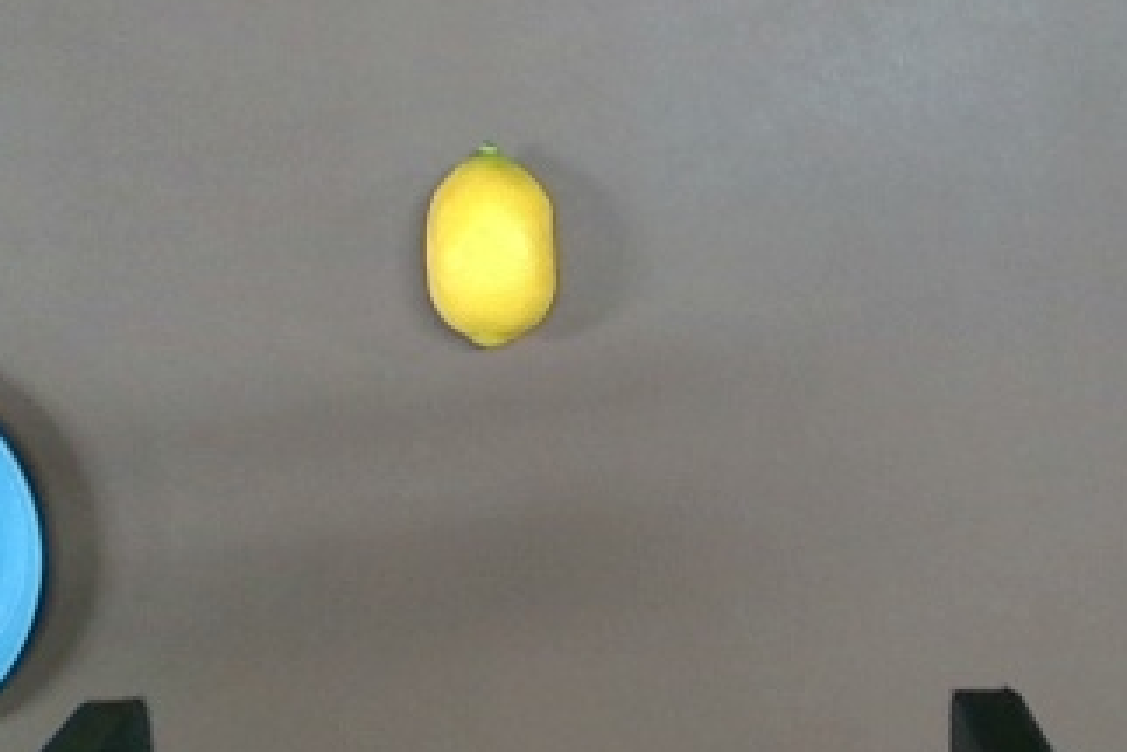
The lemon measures 5.7 cm across.
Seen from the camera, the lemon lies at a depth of 60.9 cm.
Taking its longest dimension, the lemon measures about 9.0 cm.
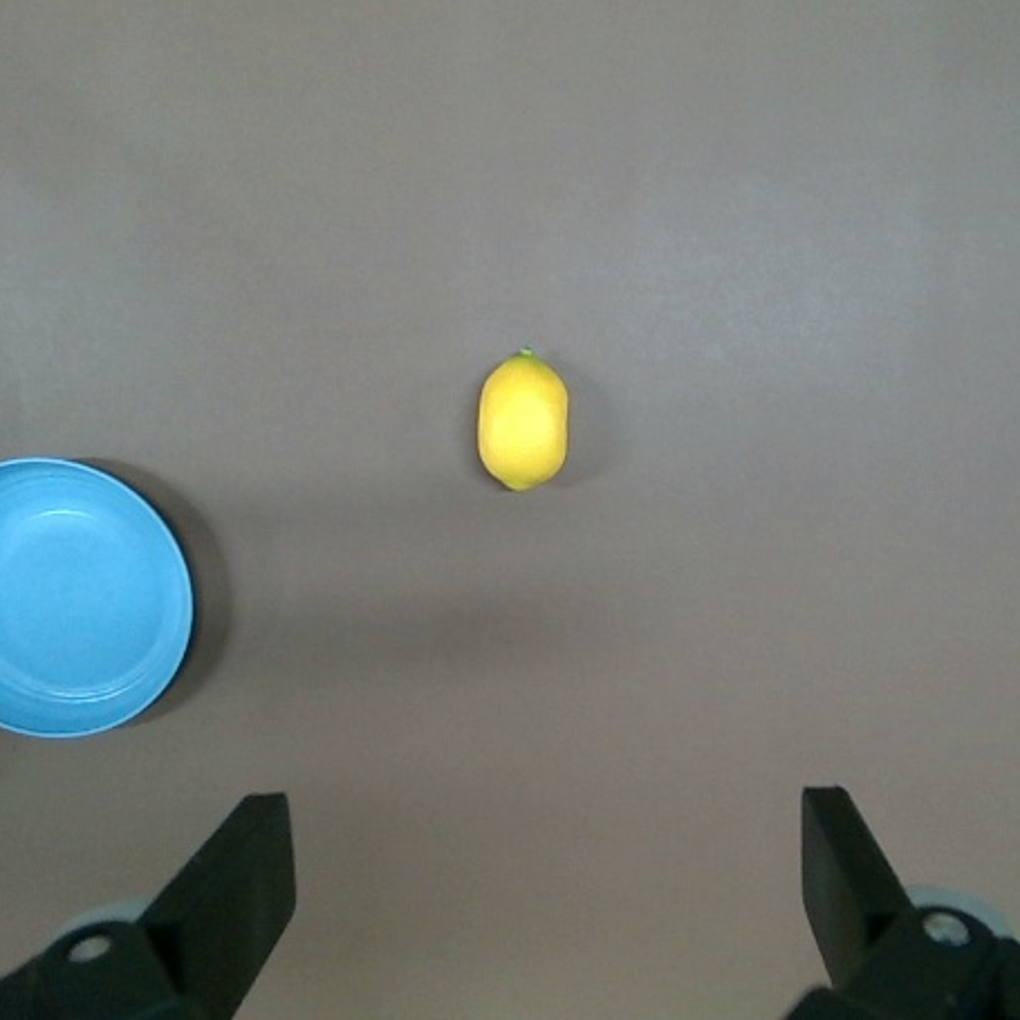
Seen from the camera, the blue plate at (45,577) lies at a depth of 61.7 cm.
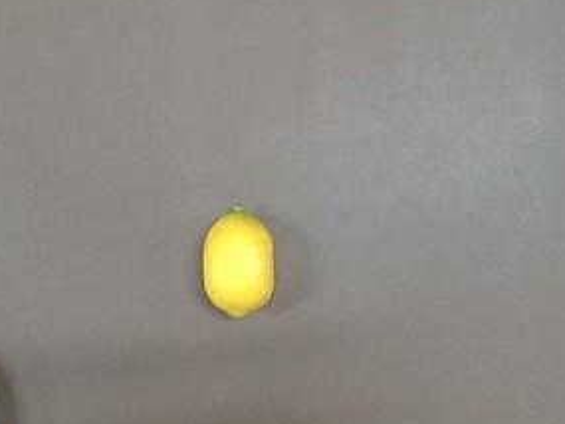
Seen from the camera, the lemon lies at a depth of 62.5 cm.
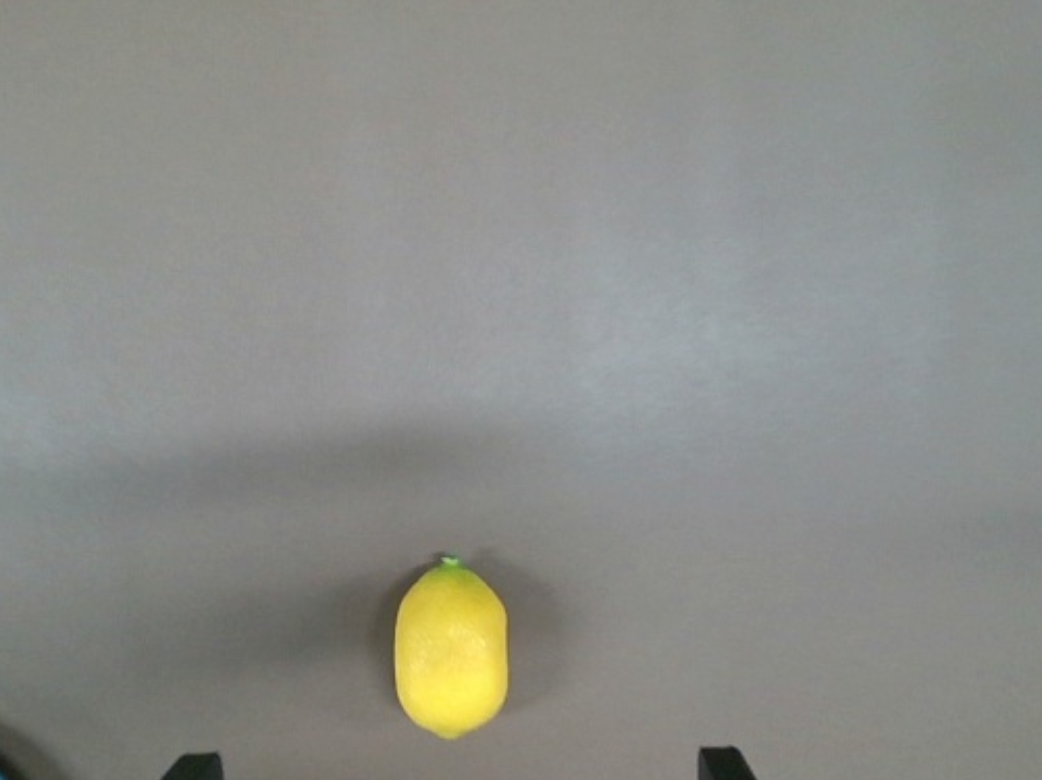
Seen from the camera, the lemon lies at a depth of 39.8 cm.
